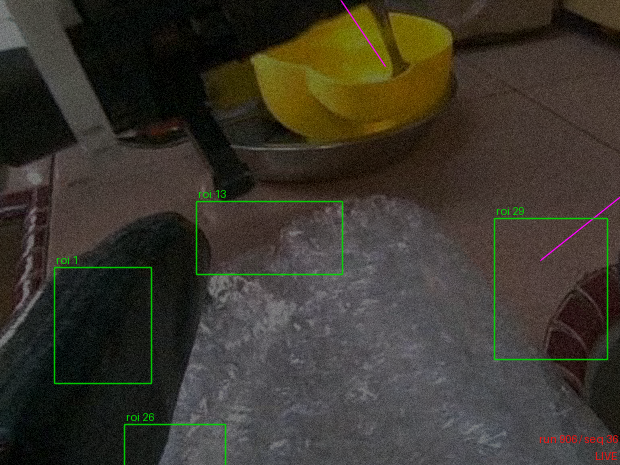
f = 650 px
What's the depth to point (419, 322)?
Approx. 176mm.
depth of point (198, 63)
Approx. 215mm.
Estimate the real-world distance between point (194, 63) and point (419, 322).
Approx. 110mm.
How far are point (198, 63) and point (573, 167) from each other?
Approx. 197mm.
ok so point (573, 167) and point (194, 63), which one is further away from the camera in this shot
Point (573, 167).
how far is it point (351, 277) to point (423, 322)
Approx. 33mm.
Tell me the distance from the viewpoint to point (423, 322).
Approx. 175mm.
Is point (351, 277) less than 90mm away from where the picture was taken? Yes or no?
No.
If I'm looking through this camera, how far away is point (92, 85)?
Approx. 193mm.
